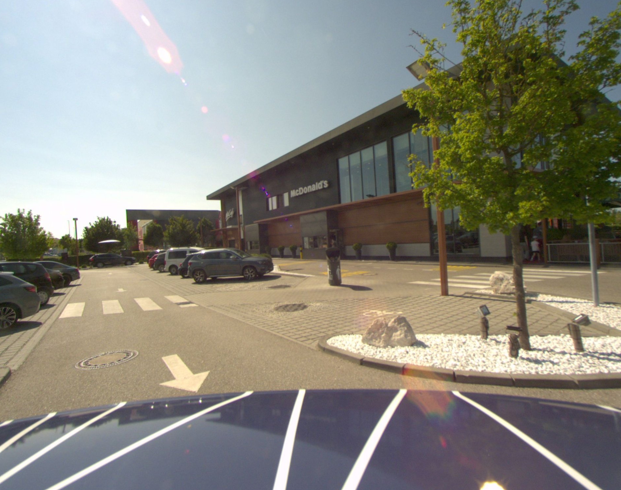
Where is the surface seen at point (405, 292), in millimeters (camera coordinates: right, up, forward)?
(2912, -1457, 9332)

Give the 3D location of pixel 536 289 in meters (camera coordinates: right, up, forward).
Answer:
(6.41, -1.25, 8.69)

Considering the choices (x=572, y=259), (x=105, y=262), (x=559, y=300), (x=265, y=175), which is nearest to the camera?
(x=559, y=300)

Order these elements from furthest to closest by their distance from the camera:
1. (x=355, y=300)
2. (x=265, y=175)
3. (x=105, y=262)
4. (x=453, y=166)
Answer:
(x=105, y=262) > (x=265, y=175) > (x=355, y=300) > (x=453, y=166)

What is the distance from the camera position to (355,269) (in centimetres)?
1723

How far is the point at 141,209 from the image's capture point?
7500 centimetres

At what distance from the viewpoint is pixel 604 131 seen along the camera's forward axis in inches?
113

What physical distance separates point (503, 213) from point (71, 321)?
10.1m

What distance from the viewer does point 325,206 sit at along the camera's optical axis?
24.9m

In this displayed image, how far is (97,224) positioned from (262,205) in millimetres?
22870

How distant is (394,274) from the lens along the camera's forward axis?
13997 millimetres

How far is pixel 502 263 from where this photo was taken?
47.1ft

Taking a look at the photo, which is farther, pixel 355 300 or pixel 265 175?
pixel 265 175

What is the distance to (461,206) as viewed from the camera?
3.85 meters

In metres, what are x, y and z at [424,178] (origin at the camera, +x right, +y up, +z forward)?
(1.44, 0.84, 3.82)

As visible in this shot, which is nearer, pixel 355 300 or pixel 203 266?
pixel 355 300

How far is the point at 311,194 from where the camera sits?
26.2 metres

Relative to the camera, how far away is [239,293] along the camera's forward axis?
11214mm

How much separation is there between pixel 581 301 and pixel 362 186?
15319 mm

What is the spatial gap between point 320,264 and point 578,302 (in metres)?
15.7

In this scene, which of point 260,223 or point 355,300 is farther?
point 260,223

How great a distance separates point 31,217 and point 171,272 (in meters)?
12.5

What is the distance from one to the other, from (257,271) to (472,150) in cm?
1197
